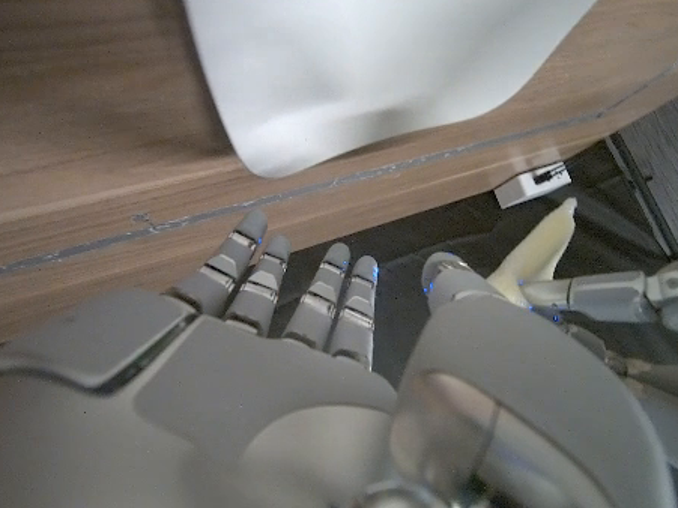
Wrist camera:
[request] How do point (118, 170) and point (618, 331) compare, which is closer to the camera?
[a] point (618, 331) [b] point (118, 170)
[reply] b
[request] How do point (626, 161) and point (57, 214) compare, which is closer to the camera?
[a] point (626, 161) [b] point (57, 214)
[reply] b
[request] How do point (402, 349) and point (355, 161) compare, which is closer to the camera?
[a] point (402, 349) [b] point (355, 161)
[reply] b
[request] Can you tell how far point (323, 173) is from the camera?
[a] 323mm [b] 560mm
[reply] a
